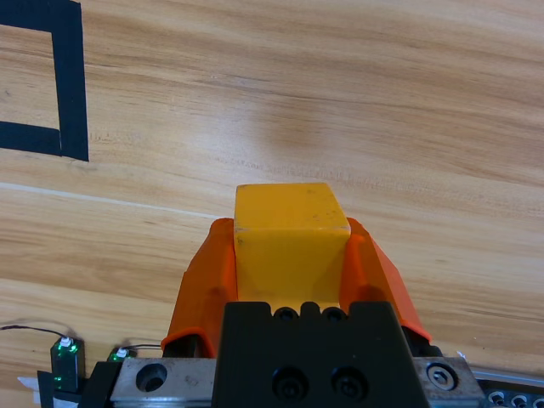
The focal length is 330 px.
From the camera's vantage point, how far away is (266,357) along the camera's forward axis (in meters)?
0.069

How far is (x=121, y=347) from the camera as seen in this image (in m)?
0.316

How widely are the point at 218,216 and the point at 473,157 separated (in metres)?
0.192

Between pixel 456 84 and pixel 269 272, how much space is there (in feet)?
0.606

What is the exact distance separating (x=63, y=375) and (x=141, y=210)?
0.191 meters

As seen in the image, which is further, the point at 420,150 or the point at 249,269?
the point at 420,150

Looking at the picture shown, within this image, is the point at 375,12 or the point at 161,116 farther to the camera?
the point at 161,116

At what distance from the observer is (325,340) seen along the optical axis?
72 mm

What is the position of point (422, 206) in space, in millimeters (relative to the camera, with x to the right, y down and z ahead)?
(114, -4, 252)

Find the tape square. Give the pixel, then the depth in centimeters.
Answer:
[69, 85], 22.4 centimeters

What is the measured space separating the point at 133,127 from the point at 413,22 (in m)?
0.196

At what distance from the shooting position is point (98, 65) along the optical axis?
218 millimetres

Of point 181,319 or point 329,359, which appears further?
point 181,319

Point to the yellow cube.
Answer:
[289,233]

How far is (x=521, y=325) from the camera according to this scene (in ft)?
0.969

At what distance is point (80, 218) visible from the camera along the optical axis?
263 millimetres

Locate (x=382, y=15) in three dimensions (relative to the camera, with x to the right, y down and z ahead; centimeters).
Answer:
(6.8, -12.0, 20.3)

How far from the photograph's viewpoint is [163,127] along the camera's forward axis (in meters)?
0.233

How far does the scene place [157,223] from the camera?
0.864 ft
